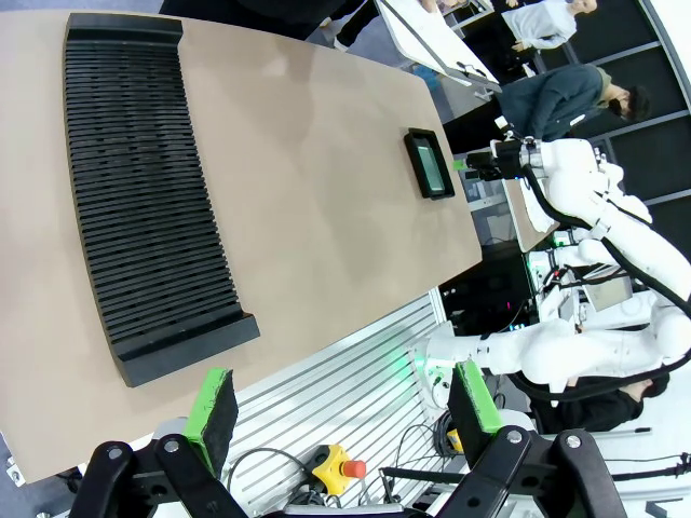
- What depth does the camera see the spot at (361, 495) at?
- 31.7 inches from the camera.
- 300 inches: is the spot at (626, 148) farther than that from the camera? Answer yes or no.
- no
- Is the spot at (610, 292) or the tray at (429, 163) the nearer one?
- Closer: the tray at (429, 163)
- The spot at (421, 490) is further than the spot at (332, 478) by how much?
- Roughly 11.8 inches farther from the camera.
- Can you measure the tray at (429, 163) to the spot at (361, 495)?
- The distance is about 33.3 inches.
